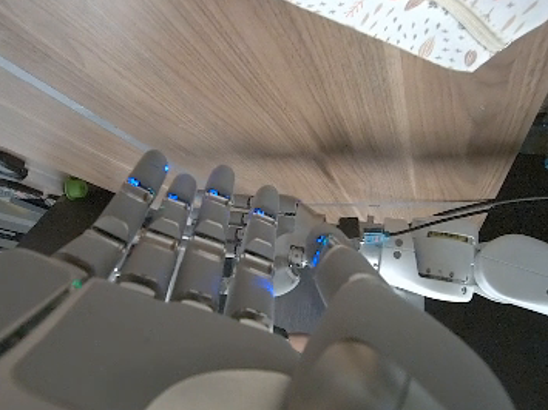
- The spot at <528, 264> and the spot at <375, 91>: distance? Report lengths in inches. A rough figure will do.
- about 9 inches
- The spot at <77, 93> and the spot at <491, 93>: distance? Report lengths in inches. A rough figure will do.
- about 16 inches
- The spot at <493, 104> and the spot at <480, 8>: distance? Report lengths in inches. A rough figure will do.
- about 5 inches
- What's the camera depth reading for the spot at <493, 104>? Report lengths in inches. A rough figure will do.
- about 12 inches
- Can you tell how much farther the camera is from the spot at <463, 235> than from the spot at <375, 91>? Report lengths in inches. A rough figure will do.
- about 3 inches
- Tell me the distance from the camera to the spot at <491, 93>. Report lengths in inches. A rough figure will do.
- about 12 inches
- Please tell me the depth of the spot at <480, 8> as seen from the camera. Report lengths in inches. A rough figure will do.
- about 8 inches
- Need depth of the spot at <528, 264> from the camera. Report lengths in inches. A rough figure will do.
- about 14 inches
